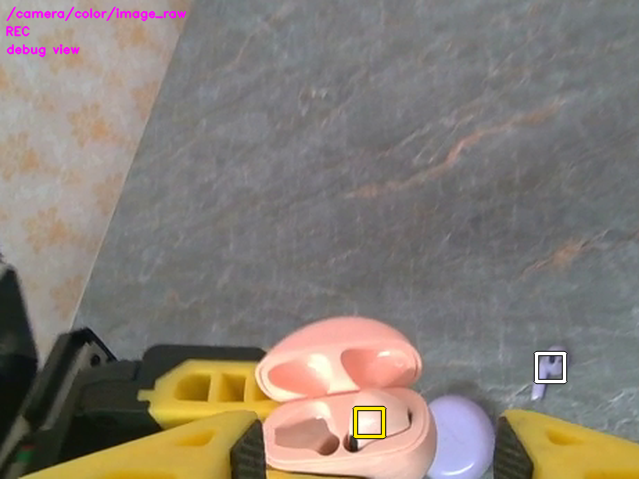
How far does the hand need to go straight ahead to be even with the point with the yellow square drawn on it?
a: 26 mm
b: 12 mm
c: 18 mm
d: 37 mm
d
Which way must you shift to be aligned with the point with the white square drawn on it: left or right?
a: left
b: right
b
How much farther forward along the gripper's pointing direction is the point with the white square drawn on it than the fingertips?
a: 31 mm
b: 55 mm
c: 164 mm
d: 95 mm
c
